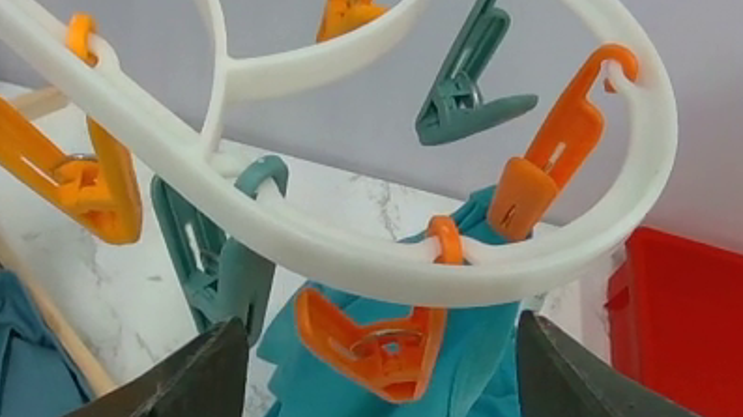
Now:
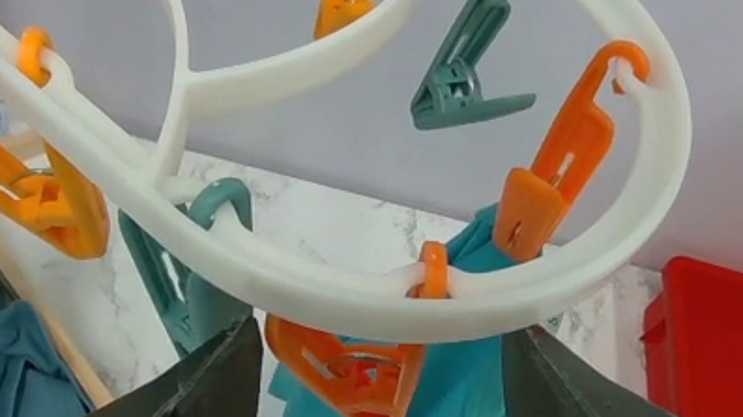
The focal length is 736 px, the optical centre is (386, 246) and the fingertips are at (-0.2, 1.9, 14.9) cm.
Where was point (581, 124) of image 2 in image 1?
[573, 118]
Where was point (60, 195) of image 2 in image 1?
[99, 180]
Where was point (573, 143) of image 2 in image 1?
[565, 134]
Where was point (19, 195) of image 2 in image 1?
[59, 181]
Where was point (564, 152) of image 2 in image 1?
[556, 142]
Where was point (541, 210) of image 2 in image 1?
[536, 194]
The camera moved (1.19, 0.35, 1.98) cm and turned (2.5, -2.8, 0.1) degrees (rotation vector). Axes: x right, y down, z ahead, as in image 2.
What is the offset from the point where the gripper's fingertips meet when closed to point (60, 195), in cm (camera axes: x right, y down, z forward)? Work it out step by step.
In image 1: (99, 180)
Lens distortion: small
Without the rotation = (99, 180) rotated by (-2.5, 2.8, -0.1) degrees = (140, 214)
Parallax in x = 140 - 60 = 80 px
Pixels from centre = 140 - 386 = -246 px
Depth = (focal length * move right - pixels from centre * move ahead) / parallax = (736 * 1.19 - (-246) * 1.98) / 80 = (875.84 - (-487.08)) / 80 = 1362.92 / 80 = 17.0 cm
Right of the camera = (x - centre x) * depth / focal length = (60 - 386) * 17.0 / 736 = -7.5 cm
Down from the camera = (y - centre y) * depth / focal length = (195 - 246) * 17.0 / 736 = -1.2 cm
Offset = (right, down, depth) - fingertips = (-7.5, -1.2, 17.0) - (-0.2, 1.9, 14.9) = (-7.3, -3.1, 2.1) cm
Between the fingers? no
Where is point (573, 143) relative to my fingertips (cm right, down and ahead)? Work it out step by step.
In image 1: (565, 134)
Lens distortion: small
Without the rotation = (565, 134) rotated by (-2.5, 2.8, -0.1) degrees = (602, 165)
Parallax in x = 602 - 573 = 29 px
Pixels from centre = 602 - 386 = 216 px
Depth = (focal length * move right - pixels from centre * move ahead) / parallax = (736 * 1.19 - 216 * 1.98) / 29 = (875.84 - 427.68) / 29 = 448.16 / 29 = 15.5 cm
Right of the camera = (x - centre x) * depth / focal length = (573 - 386) * 15.5 / 736 = 3.9 cm
Down from the camera = (y - centre y) * depth / focal length = (143 - 246) * 15.5 / 736 = -2.2 cm
Offset = (right, down, depth) - fingertips = (3.9, -2.2, 15.5) - (-0.2, 1.9, 14.9) = (4.1, -4.1, 0.6) cm
Between the fingers? no
